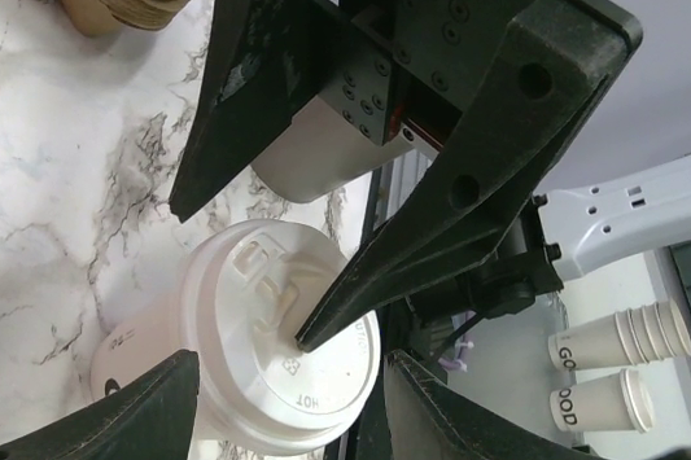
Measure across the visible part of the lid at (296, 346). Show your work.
Actual size: about 7.7 cm
Endpoints: (296, 224), (296, 428)
Size in the image = 428 - 224 = 204 px
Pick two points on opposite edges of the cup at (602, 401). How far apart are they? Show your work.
Actual size: about 7.5 cm
Endpoints: (602, 377), (602, 430)
Size in the image = 430 - 377 = 53 px
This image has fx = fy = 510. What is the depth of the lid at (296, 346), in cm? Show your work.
Depth = focal length * actual size / size in the image = 510 * 7.7 / 204 = 19.2 cm
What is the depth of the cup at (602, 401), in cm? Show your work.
Depth = focal length * actual size / size in the image = 510 * 7.5 / 53 = 72.2 cm
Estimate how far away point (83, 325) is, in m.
0.251
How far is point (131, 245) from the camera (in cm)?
28.6
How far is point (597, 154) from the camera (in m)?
0.638
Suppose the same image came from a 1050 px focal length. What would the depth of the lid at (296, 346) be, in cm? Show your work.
Depth = focal length * actual size / size in the image = 1050 * 7.7 / 204 = 39.6 cm
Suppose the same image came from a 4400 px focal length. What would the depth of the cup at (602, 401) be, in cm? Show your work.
Depth = focal length * actual size / size in the image = 4400 * 7.5 / 53 = 622.6 cm
